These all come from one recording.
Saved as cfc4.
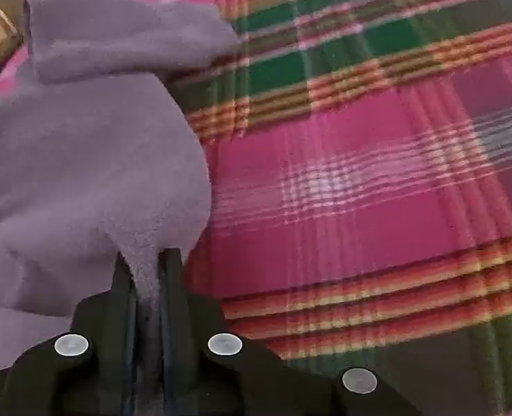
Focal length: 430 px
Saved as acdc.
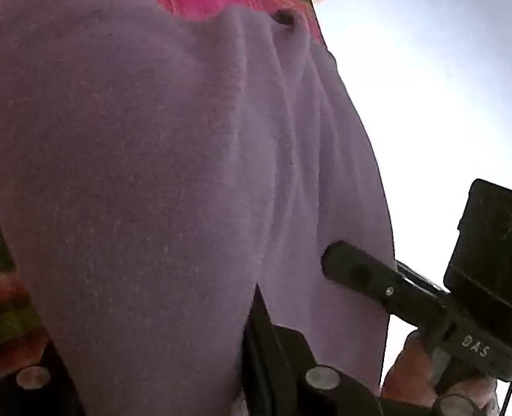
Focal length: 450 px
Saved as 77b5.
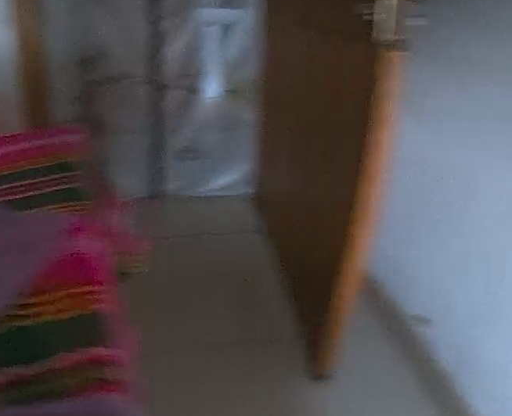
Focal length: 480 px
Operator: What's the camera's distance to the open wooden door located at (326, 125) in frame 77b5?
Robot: 116.7 cm or so.
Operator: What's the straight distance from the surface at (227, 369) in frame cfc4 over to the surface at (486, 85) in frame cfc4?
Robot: My estimate is 20.3 cm.
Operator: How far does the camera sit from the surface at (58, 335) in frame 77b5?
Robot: 26.3 cm from the camera.
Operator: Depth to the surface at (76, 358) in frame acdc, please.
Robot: Estimated at 8.6 cm.
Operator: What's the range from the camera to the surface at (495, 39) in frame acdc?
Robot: I'd say 114.9 cm.
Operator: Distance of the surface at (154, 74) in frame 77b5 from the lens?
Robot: Roughly 179.5 cm.
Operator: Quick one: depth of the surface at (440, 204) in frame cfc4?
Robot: 17.6 cm or so.
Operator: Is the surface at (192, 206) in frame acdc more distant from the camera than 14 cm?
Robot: No
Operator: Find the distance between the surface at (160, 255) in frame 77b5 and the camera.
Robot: Roughly 162.4 cm.
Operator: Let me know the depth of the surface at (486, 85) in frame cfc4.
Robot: I'd estimate 20.1 cm.
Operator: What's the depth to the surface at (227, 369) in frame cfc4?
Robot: Roughly 7.6 cm.
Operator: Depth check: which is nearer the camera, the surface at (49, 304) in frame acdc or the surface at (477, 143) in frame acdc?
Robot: It looks like the surface at (49, 304) in frame acdc is nearer.
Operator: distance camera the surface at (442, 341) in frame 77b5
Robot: Its depth is about 122.0 cm.
